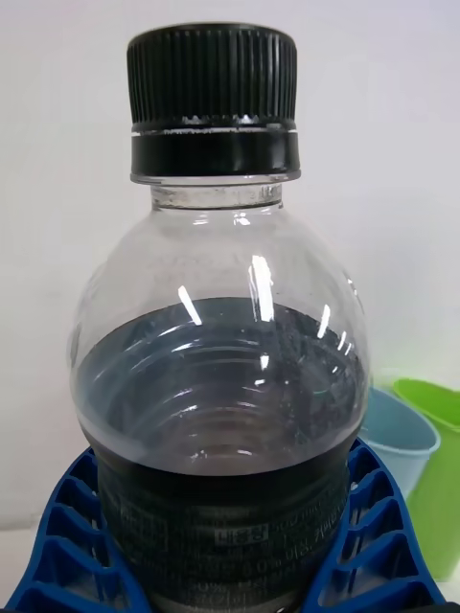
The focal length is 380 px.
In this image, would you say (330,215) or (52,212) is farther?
(330,215)

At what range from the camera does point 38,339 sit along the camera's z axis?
1.230ft

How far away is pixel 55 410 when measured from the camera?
15.83 inches

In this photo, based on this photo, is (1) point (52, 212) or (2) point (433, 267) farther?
(2) point (433, 267)

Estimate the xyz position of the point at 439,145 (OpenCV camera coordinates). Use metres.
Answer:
(0.267, -0.207, 0.472)

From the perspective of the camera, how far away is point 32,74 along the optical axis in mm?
310

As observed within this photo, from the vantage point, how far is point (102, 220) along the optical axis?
1.189 ft

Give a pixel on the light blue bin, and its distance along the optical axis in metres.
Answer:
(402, 430), 0.450 metres

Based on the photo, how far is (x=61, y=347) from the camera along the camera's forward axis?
1.265ft

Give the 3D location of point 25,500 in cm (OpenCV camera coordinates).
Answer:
(-22.9, 21.6, 42.0)

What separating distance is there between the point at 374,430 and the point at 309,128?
1.218 ft

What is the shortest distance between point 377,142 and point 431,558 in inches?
20.54

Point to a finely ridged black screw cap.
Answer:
(211, 78)

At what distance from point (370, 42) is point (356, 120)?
0.253ft

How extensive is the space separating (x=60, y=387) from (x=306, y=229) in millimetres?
324

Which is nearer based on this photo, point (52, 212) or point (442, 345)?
point (52, 212)

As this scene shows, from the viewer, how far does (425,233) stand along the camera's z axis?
50.6 cm

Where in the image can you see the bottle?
(220, 384)

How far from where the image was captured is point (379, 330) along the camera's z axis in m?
0.531

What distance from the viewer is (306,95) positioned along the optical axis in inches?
15.67
